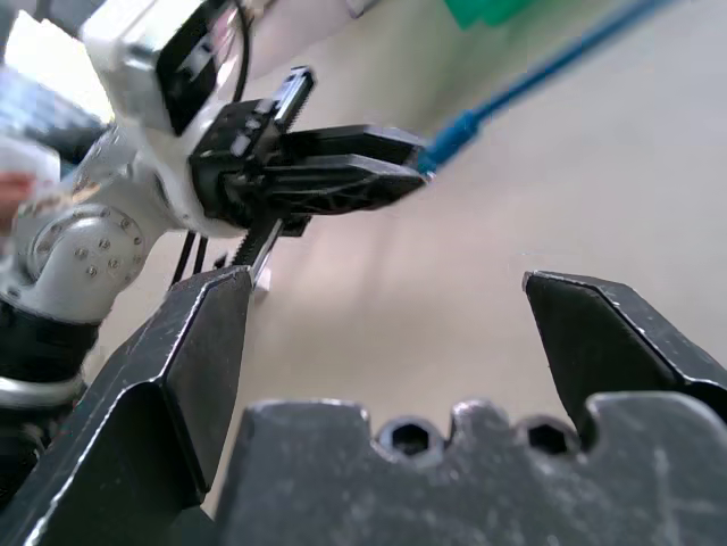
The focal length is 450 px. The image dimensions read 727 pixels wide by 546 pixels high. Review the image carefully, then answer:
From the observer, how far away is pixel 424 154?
175 millimetres

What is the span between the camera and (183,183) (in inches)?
8.23

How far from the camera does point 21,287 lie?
0.23 meters

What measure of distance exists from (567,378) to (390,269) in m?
0.14

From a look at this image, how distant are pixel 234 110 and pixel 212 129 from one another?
0.048 feet

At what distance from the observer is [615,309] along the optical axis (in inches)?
2.82

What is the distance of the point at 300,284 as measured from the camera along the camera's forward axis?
0.28 m

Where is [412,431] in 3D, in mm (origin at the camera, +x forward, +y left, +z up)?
(58, -7, -20)

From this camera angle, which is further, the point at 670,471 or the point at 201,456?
the point at 201,456

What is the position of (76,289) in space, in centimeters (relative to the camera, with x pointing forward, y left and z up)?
(23.8, 14.9, -0.8)

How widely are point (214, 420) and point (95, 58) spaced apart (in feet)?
0.50

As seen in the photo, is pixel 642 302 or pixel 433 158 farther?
pixel 433 158

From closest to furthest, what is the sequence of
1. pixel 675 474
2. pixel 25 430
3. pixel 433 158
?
pixel 675 474 < pixel 433 158 < pixel 25 430

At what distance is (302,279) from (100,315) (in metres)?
0.12

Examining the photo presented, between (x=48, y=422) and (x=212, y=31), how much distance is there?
234 mm

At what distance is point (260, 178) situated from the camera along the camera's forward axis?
0.20 meters

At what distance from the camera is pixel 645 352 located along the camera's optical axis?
0.06 metres

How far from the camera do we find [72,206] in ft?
0.75

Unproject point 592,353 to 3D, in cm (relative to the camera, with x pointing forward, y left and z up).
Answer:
(7.7, -4.1, -1.4)

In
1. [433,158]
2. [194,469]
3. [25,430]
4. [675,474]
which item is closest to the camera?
[675,474]

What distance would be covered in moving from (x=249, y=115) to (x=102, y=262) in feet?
0.37

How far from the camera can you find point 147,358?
61 mm
